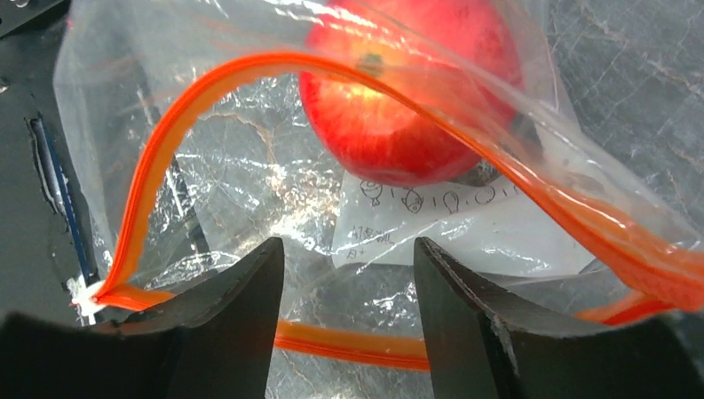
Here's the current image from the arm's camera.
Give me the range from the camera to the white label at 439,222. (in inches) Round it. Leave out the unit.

7

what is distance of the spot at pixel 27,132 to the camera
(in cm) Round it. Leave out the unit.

22

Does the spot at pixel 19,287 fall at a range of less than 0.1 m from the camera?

no

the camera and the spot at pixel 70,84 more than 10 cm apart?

yes

